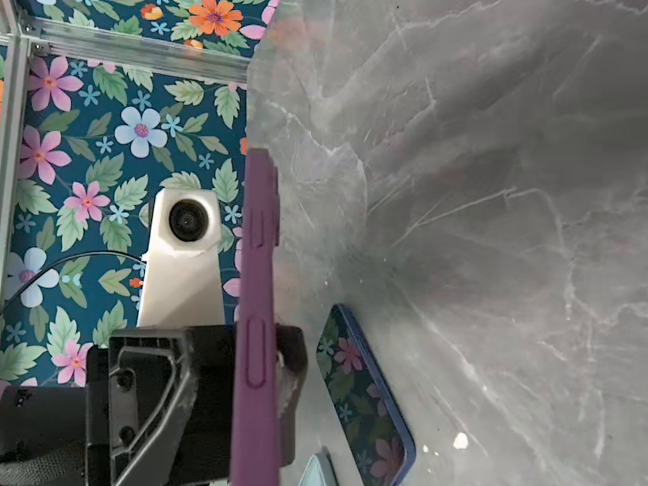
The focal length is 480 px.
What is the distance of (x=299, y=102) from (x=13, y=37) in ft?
1.763

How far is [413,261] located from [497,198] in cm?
8.3

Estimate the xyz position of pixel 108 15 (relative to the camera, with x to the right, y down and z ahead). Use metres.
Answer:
(-0.364, -0.361, 0.764)

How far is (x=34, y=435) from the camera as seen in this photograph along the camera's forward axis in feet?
0.794

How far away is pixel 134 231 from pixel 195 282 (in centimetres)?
62.9

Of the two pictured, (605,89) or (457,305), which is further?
(457,305)

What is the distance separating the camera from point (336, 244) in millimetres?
464

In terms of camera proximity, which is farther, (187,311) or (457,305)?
(457,305)

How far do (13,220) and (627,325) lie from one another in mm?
802

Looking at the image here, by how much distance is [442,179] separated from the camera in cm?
33.2

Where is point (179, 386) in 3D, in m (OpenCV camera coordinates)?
(-0.058, 0.054, 0.182)

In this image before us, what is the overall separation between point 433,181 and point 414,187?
2.0 cm

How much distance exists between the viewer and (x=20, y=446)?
24.0 cm

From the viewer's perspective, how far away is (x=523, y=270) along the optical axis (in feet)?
0.880

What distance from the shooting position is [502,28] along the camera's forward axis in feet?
0.962

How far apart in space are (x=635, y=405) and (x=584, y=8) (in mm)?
168

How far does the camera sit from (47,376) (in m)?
0.705

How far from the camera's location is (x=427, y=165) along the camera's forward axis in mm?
347

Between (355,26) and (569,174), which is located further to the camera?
(355,26)

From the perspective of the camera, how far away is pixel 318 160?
0.524m

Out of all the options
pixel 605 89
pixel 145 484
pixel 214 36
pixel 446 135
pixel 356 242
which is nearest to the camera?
pixel 145 484

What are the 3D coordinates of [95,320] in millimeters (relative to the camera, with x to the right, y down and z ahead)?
(-389, 123, 752)

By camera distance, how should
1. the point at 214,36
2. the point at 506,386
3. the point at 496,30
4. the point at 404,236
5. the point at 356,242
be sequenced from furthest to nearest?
the point at 214,36
the point at 356,242
the point at 404,236
the point at 496,30
the point at 506,386
